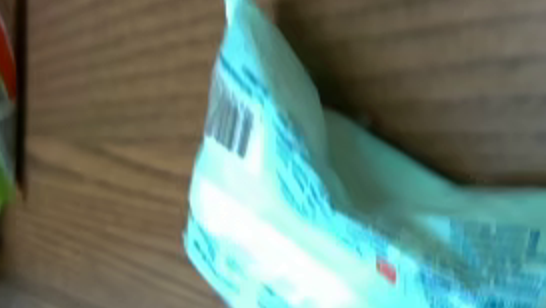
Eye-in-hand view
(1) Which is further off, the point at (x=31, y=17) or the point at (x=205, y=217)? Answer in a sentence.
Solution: For the point at (x=31, y=17) versus the point at (x=205, y=217), the deeper object is the point at (x=31, y=17).
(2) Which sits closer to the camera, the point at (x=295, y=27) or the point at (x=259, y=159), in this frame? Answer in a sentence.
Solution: Between the point at (x=295, y=27) and the point at (x=259, y=159), the one closer to the camera is the point at (x=259, y=159).
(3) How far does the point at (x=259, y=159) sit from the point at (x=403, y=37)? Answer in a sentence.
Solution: The estimated distance from the point at (x=259, y=159) to the point at (x=403, y=37) is 1.9 inches.
